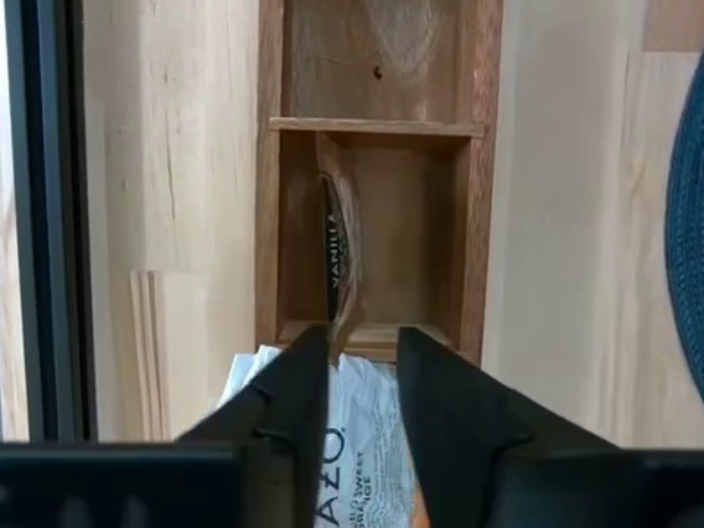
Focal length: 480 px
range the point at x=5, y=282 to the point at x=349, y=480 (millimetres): 165
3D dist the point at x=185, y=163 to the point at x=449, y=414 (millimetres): 169
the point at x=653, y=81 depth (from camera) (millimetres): 206
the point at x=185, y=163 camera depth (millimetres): 202
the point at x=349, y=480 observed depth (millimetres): 140
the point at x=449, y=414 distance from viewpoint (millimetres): 74
